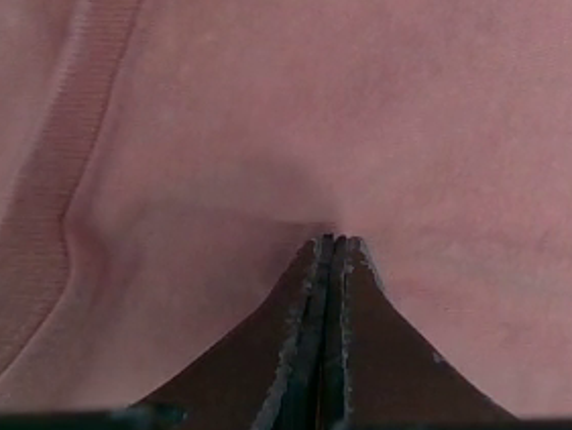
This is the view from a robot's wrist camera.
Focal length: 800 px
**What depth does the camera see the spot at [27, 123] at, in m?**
0.137

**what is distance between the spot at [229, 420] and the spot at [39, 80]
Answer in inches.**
3.2

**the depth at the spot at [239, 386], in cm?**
8.5

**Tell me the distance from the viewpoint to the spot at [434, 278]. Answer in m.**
0.155

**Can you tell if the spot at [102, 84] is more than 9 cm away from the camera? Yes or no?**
Yes

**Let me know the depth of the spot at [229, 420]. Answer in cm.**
7.4

